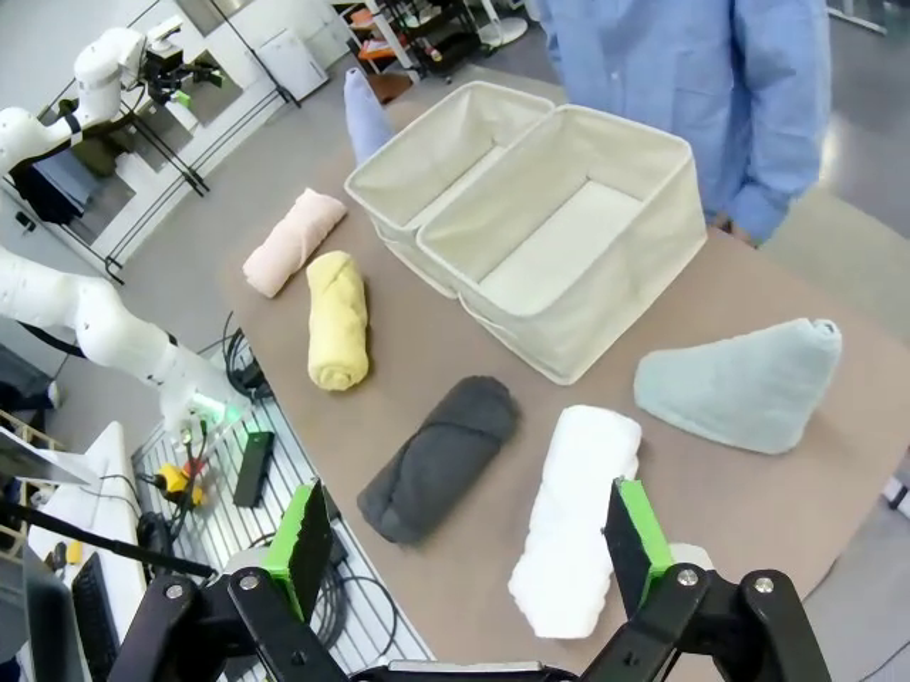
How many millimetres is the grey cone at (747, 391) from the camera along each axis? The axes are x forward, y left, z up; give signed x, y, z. (378, -240, -32)
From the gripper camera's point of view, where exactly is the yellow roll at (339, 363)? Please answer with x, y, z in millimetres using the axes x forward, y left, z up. (665, 152, -13)
